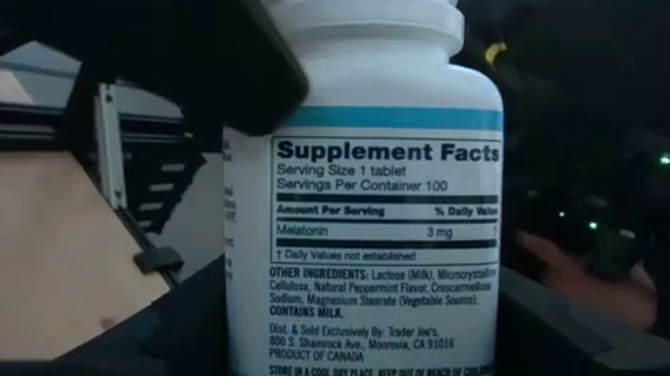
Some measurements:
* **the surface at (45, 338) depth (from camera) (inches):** 13.9
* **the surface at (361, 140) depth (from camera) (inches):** 2.8
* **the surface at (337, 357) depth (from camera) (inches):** 2.7
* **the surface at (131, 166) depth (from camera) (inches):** 26.0
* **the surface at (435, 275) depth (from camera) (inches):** 2.8
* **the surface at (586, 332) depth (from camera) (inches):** 2.6
